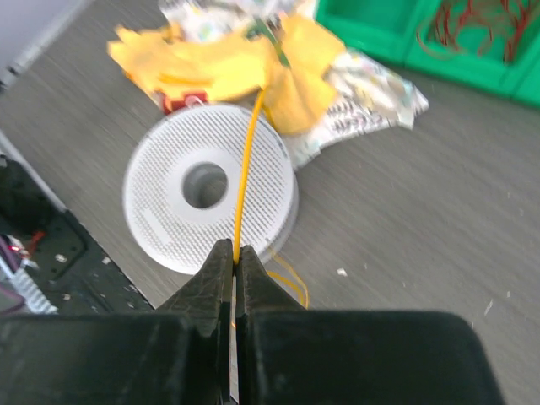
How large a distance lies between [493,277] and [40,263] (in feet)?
1.83

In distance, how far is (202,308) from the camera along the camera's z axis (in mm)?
80

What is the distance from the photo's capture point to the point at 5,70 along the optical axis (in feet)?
1.98

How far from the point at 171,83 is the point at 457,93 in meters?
0.36

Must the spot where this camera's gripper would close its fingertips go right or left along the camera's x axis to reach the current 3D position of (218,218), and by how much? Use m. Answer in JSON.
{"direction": "left", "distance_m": 0.042}

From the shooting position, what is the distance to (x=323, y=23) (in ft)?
1.51

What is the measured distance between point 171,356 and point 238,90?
42.0 cm

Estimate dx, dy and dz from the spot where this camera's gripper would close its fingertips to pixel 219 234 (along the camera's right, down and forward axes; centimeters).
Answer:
(-4.0, 1.4, 24.3)

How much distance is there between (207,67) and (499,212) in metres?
0.39

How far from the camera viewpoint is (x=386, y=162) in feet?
1.49

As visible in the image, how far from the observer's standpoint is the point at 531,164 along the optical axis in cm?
42.9

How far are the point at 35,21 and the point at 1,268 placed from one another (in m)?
0.43

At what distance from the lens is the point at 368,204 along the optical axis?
17.49 inches

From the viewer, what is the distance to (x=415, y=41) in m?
0.43

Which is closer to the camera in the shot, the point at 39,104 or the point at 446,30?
the point at 446,30

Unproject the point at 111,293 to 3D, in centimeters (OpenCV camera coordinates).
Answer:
(-20.7, 11.9, 46.1)

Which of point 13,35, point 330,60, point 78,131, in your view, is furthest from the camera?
point 13,35

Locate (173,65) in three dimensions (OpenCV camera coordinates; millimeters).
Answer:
(-134, -190, 497)

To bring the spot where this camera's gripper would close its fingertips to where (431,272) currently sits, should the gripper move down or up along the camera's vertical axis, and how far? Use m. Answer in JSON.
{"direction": "down", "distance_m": 0.058}

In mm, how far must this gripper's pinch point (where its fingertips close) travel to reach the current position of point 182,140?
305

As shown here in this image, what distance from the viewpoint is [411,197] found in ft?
1.44

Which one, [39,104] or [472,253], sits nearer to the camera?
[472,253]

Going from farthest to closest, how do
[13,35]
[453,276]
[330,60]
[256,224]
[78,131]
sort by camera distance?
[13,35] > [78,131] > [330,60] > [453,276] > [256,224]

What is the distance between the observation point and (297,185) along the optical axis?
1.494 ft

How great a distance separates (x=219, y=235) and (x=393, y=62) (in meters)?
0.30

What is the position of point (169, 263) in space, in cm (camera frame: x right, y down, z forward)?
(-11.1, 6.7, 39.1)

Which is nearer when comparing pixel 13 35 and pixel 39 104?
pixel 39 104
